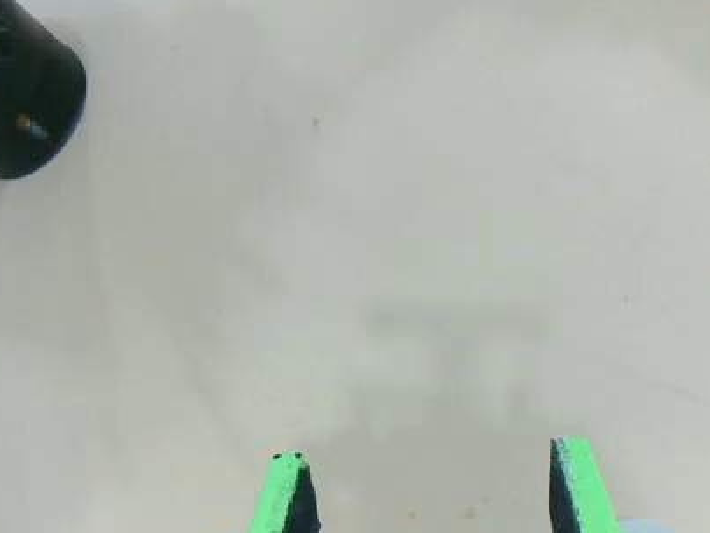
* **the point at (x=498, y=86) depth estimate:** 29.2 cm
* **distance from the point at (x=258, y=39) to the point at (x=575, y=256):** 18.8 cm
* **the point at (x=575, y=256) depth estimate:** 27.8 cm
